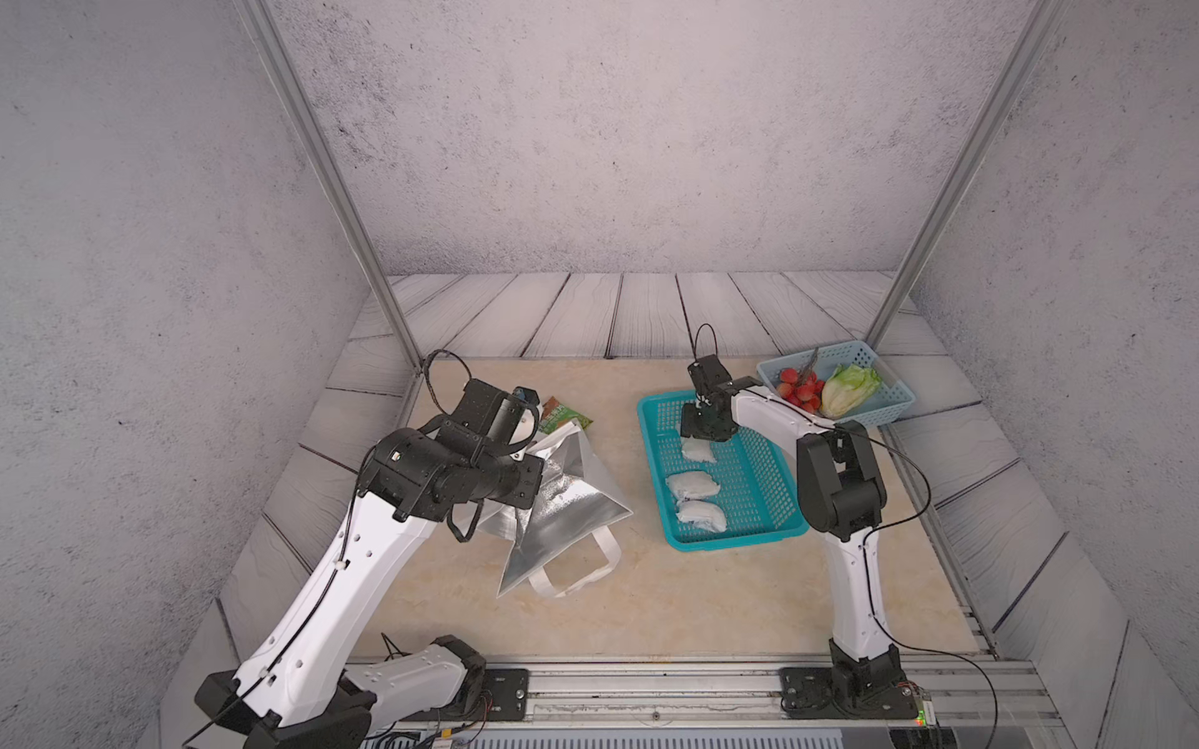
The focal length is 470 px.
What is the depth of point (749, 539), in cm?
80.4
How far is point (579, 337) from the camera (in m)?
1.226
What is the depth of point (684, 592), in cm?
86.0
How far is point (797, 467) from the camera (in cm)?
62.0
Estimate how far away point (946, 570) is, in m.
0.894
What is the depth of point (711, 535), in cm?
91.0
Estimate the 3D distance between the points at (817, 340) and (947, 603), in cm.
65.0
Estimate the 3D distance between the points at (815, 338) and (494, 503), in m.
0.983
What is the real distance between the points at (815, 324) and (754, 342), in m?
0.157
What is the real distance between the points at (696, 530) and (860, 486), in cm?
39.6
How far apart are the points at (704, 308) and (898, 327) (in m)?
0.476
